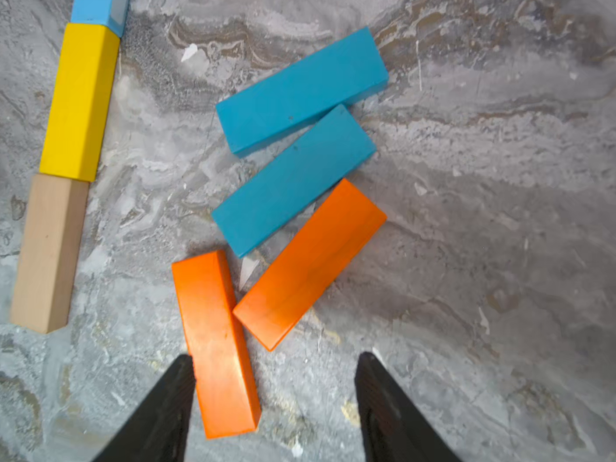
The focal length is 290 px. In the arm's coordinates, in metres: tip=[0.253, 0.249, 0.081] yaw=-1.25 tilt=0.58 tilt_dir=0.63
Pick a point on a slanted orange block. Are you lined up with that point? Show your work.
Slanted orange block: pixel (310, 262)
Where the gripper would land: (301, 319)
Gap right in the image ≈ 0.005 m
Gap up in the image ≈ 0.027 m
Image right, in the arm's axes = (cos(yaw), sin(yaw)) = (cos(-1.25), sin(-1.25)) = (0.315, -0.949)
Image up, in the arm's axes = (-sin(yaw), cos(yaw)) = (0.949, 0.315)
Move = gap right × image right + gap up × image up = 0.005 × (0.315, -0.949) + 0.027 × (0.949, 0.315) = (0.027, 0.004) m
New position = tip + move = (0.253, 0.249) + (0.027, 0.004) = (0.280, 0.253) m
Length of the move = √(0.027² + 0.004²) = 0.027 m
Lined up (within 0.02 m)? 0.027 ≥ 0.02, so no
